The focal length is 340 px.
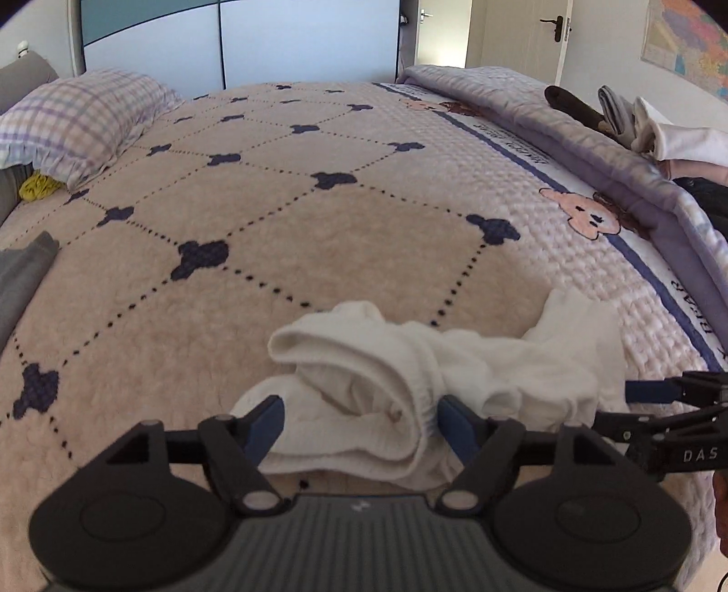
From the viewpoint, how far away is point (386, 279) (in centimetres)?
28.8

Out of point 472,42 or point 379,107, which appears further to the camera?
point 472,42

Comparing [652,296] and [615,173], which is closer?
[652,296]

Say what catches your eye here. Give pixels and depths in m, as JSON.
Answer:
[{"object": "white garment", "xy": [409, 387], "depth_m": 0.144}, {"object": "pink patterned blanket", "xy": [272, 219], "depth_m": 0.351}, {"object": "lilac quilt", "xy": [591, 150], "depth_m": 0.439}]

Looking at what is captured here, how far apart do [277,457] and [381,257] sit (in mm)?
207

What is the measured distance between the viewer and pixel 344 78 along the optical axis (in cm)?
142.8

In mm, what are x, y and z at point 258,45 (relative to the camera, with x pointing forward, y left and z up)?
(1185, 491, 1326)

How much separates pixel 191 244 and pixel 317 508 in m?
0.332

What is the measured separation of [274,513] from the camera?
5.7 cm

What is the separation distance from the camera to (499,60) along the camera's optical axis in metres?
1.758

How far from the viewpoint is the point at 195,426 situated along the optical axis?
0.188 meters

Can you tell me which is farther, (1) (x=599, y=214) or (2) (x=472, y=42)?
(2) (x=472, y=42)

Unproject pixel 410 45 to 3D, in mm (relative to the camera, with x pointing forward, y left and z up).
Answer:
(1368, -268, 1469)

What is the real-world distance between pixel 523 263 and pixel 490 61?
254.7cm

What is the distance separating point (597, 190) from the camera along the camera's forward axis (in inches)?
18.96

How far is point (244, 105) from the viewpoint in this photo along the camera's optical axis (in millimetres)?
785

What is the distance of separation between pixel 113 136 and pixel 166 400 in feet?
2.370

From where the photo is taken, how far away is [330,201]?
0.382 metres
